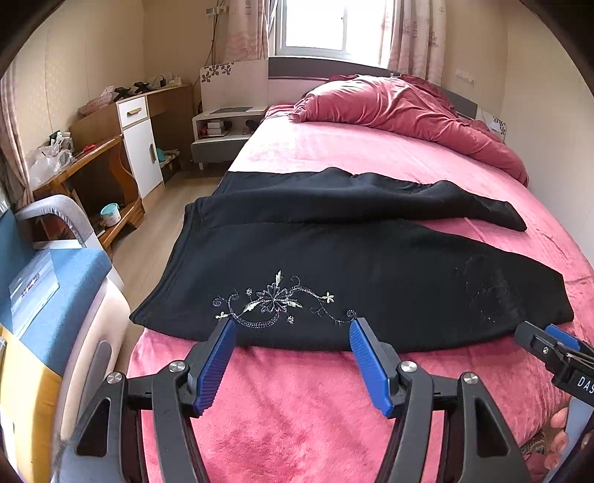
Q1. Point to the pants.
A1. (x=334, y=260)

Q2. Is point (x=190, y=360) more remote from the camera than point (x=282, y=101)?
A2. no

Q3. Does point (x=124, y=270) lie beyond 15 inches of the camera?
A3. yes

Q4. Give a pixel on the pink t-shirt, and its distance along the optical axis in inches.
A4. I don't see any pink t-shirt in this image.

